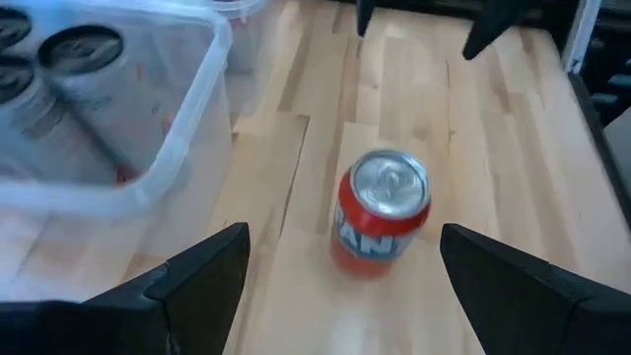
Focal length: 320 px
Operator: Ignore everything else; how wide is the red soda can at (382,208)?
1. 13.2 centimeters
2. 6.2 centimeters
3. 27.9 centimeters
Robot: 2
